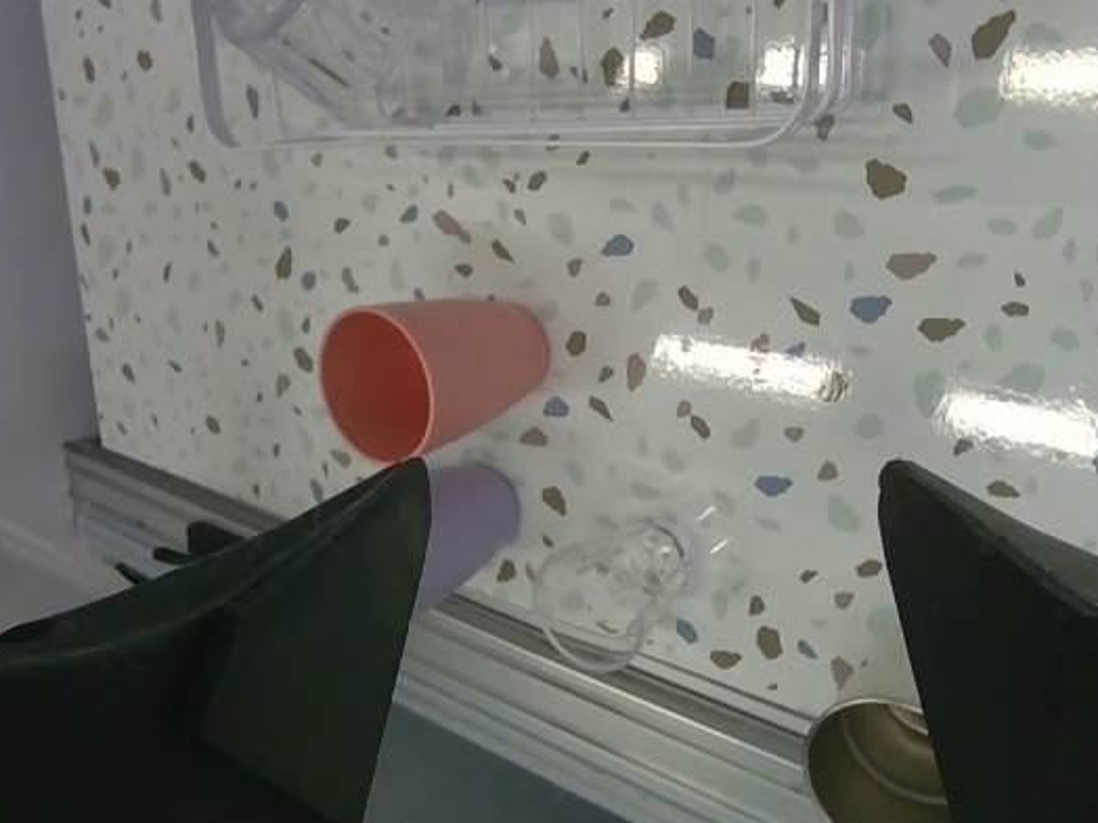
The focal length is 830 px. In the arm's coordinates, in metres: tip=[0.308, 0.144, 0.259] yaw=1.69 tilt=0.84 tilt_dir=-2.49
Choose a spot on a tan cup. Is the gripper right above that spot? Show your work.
Tan cup: at (874, 777)
Where the gripper would land: (935, 332)
Offset right in the image ≈ -0.008 m
Offset up in the image ≈ -0.199 m
Image right, in the arm's axes = (cos(yaw), sin(yaw)) = (cos(1.69), sin(1.69)) = (-0.119, 0.993)
Image up, in the arm's axes = (-sin(yaw), cos(yaw)) = (-0.993, -0.119)
Move = offset right × image right + offset up × image up = -0.008 × (-0.119, 0.993) + (-0.199) × (-0.993, -0.119) = (0.199, 0.016) m
Goal = tip + move = (0.308, 0.144) + (0.199, 0.016) = (0.507, 0.160) m
Distance to move = √(0.199² + 0.016²) = 0.200 m
Lined up (within 0.02 m)? 0.200 ≥ 0.02, so no
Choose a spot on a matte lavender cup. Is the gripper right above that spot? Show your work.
Matte lavender cup: at (472, 499)
Where the gripper would land: (935, 332)
Offset right in the image ≈ -0.243 m
Offset up in the image ≈ -0.107 m
Image right, in the arm's axes = (cos(yaw), sin(yaw)) = (cos(1.69), sin(1.69)) = (-0.119, 0.993)
Image up, in the arm's axes = (-sin(yaw), cos(yaw)) = (-0.993, -0.119)
Move = offset right × image right + offset up × image up = -0.243 × (-0.119, 0.993) + (-0.107) × (-0.993, -0.119) = (0.135, -0.229) m
Goal = tip + move = (0.308, 0.144) + (0.135, -0.229) = (0.443, -0.085) m
Distance to move = √(0.135² + (-0.229)²) = 0.266 m
Lined up (within 0.02 m)? 0.266 ≥ 0.02, so no
